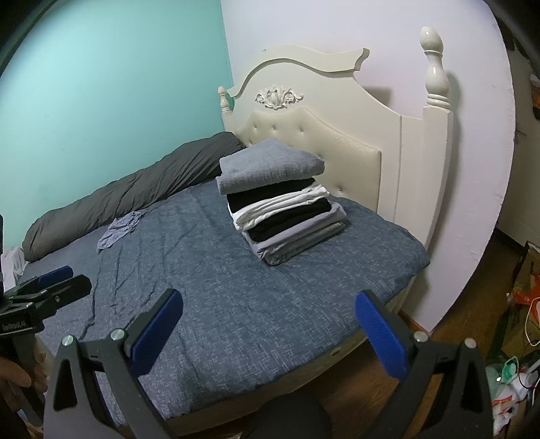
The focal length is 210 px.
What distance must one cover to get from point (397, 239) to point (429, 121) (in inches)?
12.36

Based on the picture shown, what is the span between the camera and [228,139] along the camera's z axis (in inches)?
45.29

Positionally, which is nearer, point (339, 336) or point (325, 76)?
point (339, 336)

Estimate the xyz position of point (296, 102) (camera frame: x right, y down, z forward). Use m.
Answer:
(0.099, -0.496, 0.676)

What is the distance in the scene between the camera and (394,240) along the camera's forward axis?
0.48 m

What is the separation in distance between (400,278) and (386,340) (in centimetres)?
41.8

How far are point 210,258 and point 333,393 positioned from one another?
0.70 metres

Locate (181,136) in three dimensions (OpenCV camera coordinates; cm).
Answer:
(-60.6, -67.1, 123.5)

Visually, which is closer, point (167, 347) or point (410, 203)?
point (167, 347)

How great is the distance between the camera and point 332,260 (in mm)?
488

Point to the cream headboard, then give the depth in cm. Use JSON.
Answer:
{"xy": [337, 134], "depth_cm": 58.9}

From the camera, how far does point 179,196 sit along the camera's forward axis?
3.510 ft

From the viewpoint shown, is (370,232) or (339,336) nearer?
(339,336)

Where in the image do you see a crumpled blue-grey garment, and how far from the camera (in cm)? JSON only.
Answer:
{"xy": [118, 230], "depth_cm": 87.4}

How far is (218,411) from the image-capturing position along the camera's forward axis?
29.7 centimetres

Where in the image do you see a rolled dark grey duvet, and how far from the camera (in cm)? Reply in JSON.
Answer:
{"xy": [134, 192], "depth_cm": 101.7}

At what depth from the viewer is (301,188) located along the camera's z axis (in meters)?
0.50

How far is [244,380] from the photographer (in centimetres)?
30.2

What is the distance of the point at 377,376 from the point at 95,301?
110.8 cm

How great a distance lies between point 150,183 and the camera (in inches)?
41.10

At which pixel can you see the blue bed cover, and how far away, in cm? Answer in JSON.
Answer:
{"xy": [236, 304], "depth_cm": 45.4}
